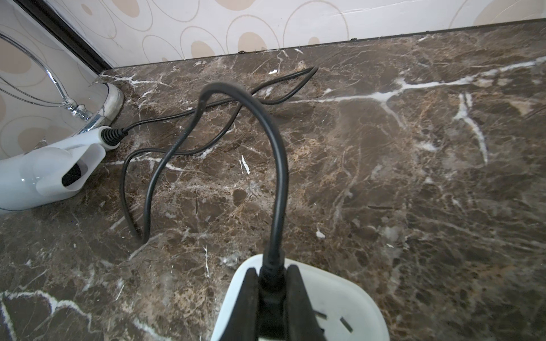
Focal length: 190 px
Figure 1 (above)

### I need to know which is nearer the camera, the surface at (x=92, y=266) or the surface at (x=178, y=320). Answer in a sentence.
From the camera's viewpoint, the closer of the surface at (x=92, y=266) and the surface at (x=178, y=320) is the surface at (x=178, y=320).

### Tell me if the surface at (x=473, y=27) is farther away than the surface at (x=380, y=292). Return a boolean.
True

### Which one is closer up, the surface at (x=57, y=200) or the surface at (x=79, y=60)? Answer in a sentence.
Between the surface at (x=57, y=200) and the surface at (x=79, y=60), the lens is nearest to the surface at (x=57, y=200).

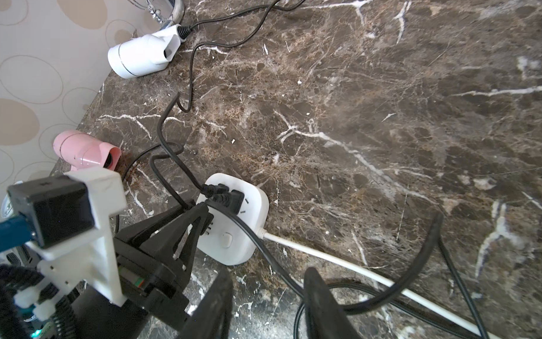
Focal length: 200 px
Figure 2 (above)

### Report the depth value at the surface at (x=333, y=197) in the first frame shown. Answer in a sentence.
Seen from the camera, the surface at (x=333, y=197) in the first frame shown lies at a depth of 6.6 in.

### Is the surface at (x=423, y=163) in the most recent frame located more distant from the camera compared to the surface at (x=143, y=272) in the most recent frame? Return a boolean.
True

